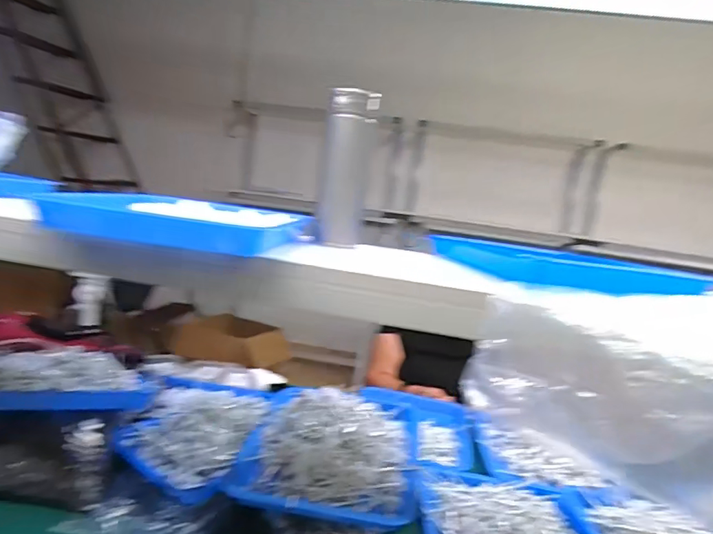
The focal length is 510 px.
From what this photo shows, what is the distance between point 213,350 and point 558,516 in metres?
1.86

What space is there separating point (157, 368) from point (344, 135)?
757 mm

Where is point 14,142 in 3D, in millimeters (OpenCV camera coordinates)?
(-517, -188, 763)

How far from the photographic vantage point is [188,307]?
2.81 meters

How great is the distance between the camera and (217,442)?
76.8 centimetres

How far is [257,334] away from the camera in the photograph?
2.42 m

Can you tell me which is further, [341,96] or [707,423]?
[341,96]

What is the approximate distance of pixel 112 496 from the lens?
0.71m

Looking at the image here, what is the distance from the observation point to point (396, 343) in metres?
1.52

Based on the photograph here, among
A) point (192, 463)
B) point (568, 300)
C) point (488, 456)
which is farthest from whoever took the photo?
point (488, 456)

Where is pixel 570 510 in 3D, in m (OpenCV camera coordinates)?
(0.342, 0.389, 0.805)

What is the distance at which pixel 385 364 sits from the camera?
5.010 ft

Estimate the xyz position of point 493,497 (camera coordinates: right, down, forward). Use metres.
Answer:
(0.210, 0.356, 0.778)

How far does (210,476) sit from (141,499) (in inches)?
3.73

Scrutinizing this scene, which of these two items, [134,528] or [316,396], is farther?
[316,396]

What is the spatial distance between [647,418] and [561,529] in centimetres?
43.5

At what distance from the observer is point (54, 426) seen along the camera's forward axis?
2.356 feet

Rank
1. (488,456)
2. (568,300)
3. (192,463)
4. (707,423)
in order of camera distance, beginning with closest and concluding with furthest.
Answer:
(707,423) → (568,300) → (192,463) → (488,456)

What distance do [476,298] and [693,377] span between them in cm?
18.3

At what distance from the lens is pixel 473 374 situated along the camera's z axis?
45.8 cm

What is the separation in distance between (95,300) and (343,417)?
0.89 metres

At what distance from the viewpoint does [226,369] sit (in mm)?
1207
